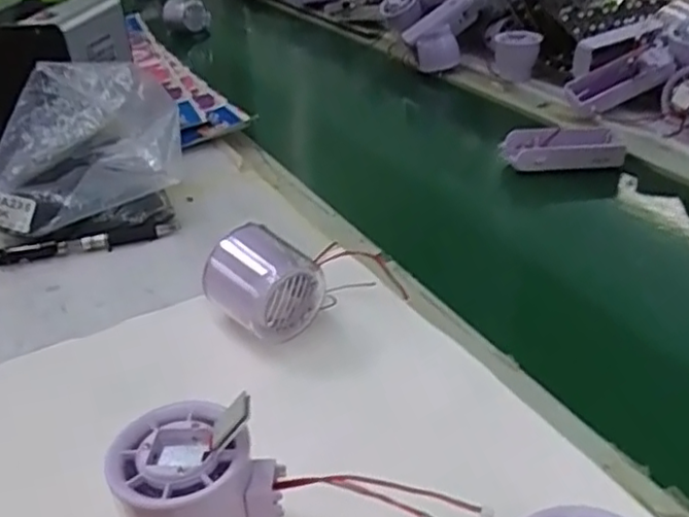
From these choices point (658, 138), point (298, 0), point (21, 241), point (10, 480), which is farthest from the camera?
point (298, 0)

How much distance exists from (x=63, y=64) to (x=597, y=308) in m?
0.486

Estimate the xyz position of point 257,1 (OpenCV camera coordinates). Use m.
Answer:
(-0.158, -0.469, 1.254)

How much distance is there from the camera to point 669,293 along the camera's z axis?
1.718ft

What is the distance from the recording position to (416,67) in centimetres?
92.4

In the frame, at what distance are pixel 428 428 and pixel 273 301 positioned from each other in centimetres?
11.3

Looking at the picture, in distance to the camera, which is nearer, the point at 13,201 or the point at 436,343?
the point at 436,343

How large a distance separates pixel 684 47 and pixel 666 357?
37.7cm

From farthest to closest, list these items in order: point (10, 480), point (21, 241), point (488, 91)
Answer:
1. point (488, 91)
2. point (21, 241)
3. point (10, 480)

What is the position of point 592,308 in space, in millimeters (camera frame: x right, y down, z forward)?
(204, 41, 567)

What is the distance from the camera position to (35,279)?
0.499m

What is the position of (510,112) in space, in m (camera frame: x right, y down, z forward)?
(0.219, -0.192, 0.909)

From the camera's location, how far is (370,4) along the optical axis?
1105mm

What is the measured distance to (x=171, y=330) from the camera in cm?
44.8

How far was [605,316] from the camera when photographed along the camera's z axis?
1.832 ft

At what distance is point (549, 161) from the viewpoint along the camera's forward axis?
0.649 m

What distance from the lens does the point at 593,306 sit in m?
0.566

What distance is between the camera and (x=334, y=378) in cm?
40.0

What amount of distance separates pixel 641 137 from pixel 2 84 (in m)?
0.600

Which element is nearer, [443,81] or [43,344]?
[43,344]

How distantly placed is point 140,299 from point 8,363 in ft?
0.298

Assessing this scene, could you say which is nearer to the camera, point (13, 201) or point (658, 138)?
point (13, 201)

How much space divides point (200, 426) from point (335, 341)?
13.8cm
